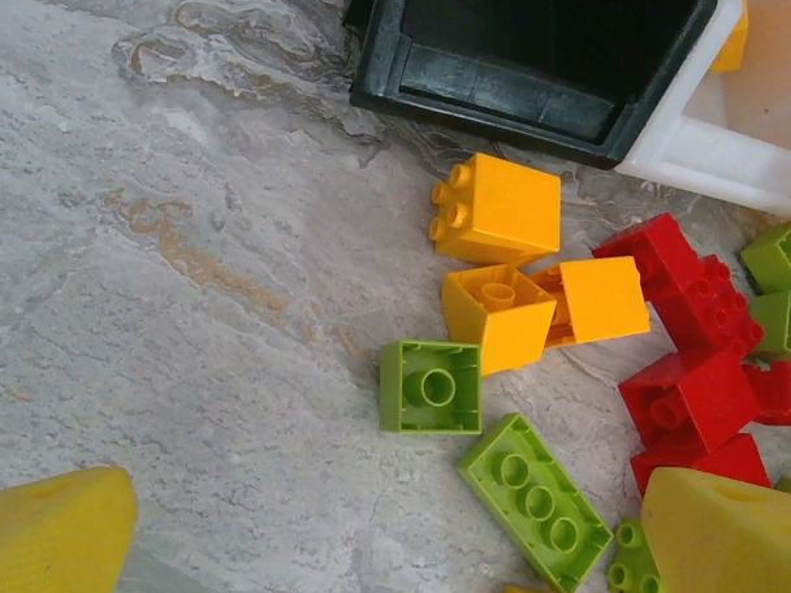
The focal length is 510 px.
(1) Counting pixel columns from the left edge, does the white rectangular plastic bin located at column 714, row 138 come after the middle column?
Solution: yes
(2) Would a gripper entering from the left border of the photo reach the white rectangular plastic bin located at column 714, row 138 sooner than one entering from the right border?
Solution: no
